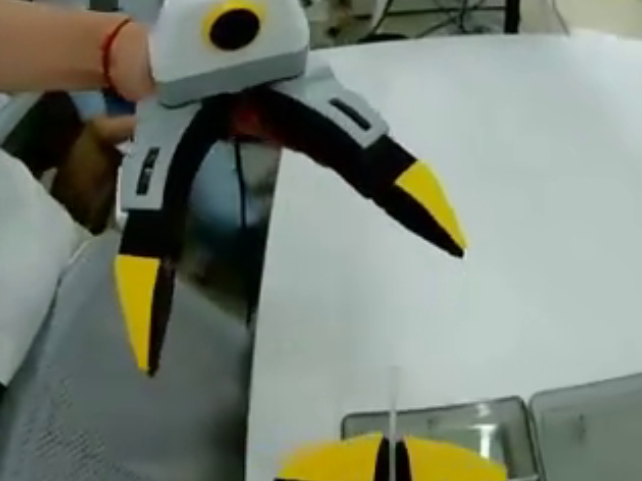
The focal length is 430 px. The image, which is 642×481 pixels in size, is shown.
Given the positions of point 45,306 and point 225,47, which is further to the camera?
point 45,306

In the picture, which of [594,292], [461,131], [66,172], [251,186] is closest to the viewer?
[594,292]

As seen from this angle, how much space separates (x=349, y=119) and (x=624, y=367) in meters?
0.275

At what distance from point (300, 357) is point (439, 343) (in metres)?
0.110

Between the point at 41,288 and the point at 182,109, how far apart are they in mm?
137

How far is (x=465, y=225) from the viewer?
0.388 meters

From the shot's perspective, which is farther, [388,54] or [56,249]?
[388,54]

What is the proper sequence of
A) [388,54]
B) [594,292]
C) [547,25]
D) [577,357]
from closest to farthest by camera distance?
[577,357], [594,292], [388,54], [547,25]

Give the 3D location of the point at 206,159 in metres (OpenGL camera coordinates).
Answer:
(-0.275, 0.189, -0.991)

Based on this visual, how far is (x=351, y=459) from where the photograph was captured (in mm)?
90

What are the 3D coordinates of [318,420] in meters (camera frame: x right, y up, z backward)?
(-0.005, -0.132, -0.298)

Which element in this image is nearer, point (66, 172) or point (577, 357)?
point (577, 357)

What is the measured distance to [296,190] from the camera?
468mm

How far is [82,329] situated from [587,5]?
3666 mm

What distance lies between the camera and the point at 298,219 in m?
0.438

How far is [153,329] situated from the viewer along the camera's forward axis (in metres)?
0.163

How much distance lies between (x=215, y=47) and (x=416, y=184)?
0.372 ft

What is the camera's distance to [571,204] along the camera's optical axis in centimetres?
37.7

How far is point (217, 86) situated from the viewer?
0.645 ft

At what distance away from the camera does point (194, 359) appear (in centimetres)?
31.3

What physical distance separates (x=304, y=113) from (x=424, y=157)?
0.278m

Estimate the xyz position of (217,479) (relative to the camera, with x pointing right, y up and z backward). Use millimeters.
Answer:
(-87, -182, -290)

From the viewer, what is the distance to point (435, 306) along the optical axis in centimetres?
33.9
